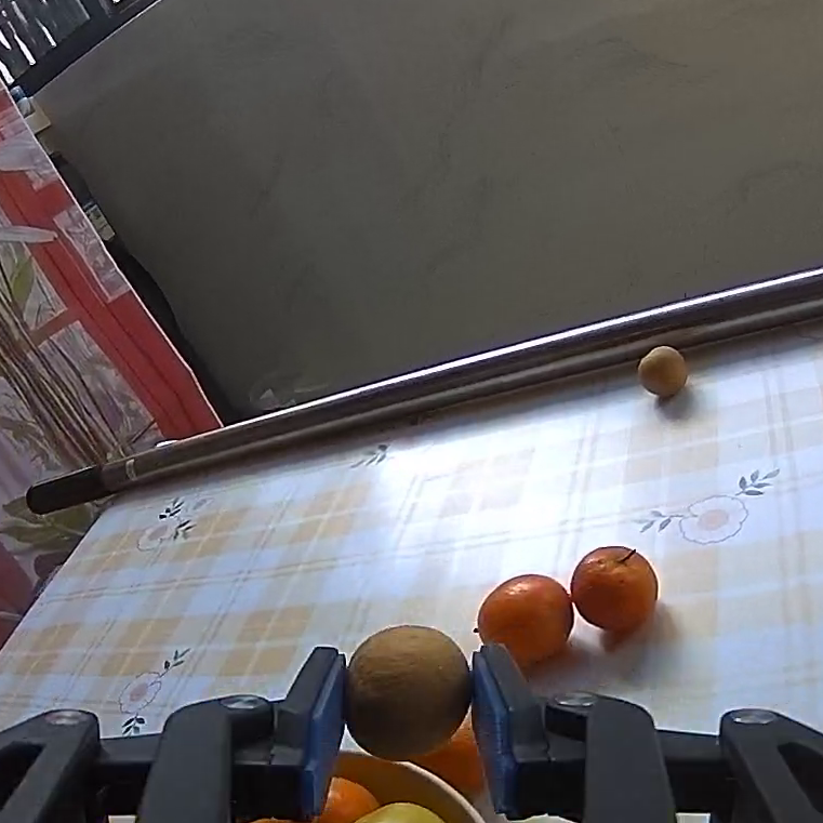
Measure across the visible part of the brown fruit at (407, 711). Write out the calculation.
Real size ≈ 2.3 cm
Endpoints: (405, 761), (411, 625)
Apparent size = √((411 - 405)² + (761 - 625)²) = 136 px
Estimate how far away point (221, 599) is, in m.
0.477
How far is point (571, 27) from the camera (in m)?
1.204
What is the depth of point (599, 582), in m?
0.304
